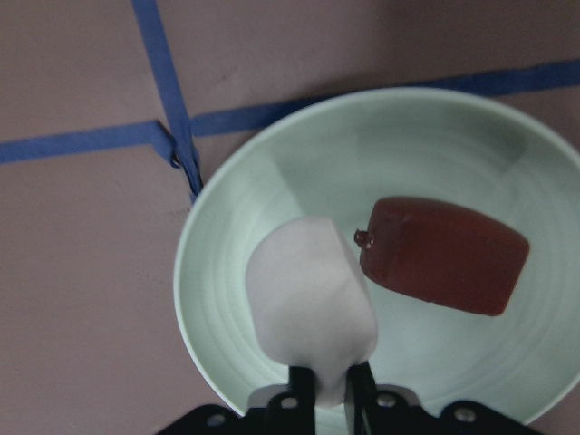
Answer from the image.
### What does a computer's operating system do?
It manages the computer's hardware and lets other programs run.

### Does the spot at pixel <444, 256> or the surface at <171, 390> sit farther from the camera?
the surface at <171, 390>

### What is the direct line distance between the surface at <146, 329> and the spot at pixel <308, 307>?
approximately 136 mm

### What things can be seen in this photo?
A pale green plate, a white object, a reddish-brown object, blue strips and black gripper fingers

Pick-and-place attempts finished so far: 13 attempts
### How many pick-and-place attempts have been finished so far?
13 attempts

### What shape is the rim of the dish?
The rim of the dish is round.

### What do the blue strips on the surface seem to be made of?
Adhesive tape

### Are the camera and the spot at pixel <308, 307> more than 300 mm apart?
no

